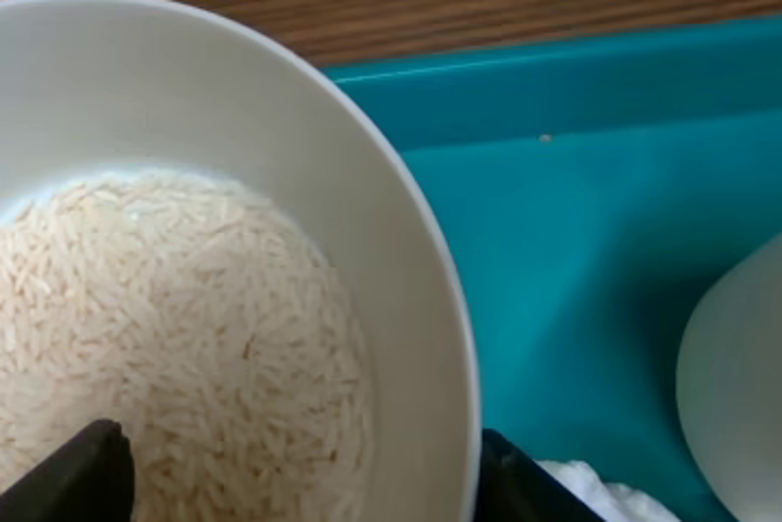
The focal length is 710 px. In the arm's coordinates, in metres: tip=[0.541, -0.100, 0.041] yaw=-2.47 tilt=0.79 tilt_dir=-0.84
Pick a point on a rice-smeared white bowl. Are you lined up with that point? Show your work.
Rice-smeared white bowl: pixel (35, 90)
Spot straight below the gripper: (295, 456)
Gap right in the image ≈ -0.044 m
Gap up in the image ≈ 0.058 m
Image right, in the arm's axes = (cos(yaw), sin(yaw)) = (cos(-2.47), sin(-2.47)) = (-0.783, -0.622)
Image up, in the arm's axes = (-sin(yaw), cos(yaw)) = (0.622, -0.783)
Move = gap right * image right + gap up * image up = -0.044 * (-0.783, -0.622) + 0.058 * (0.622, -0.783) = (0.071, -0.018) m
New position = tip + move = (0.541, -0.100) + (0.071, -0.018) = (0.612, -0.118) m
Length of the move = sqrt(0.071^2 + (-0.018)^2) = 0.073 m
Lined up (within 0.02 m)? 0.073 >= 0.02, so no
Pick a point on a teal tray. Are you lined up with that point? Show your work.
Teal tray: pixel (620, 155)
Spot straight below the gripper: (295, 456)
Gap right in the image ≈ 0.066 m
Gap up in the image ≈ 0.060 m
Image right, in the arm's axes = (cos(yaw), sin(yaw)) = (cos(-2.47), sin(-2.47)) = (-0.783, -0.622)
Image up, in the arm's axes = (-sin(yaw), cos(yaw)) = (0.622, -0.783)
Move = gap right * image right + gap up * image up = 0.066 * (-0.783, -0.622) + 0.060 * (0.622, -0.783) = (-0.014, -0.088) m
New position = tip + move = (0.541, -0.100) + (-0.014, -0.088) = (0.527, -0.188) m
Length of the move = sqrt((-0.014)^2 + (-0.088)^2) = 0.089 m
Lined up (within 0.02 m)? 0.089 >= 0.02, so no
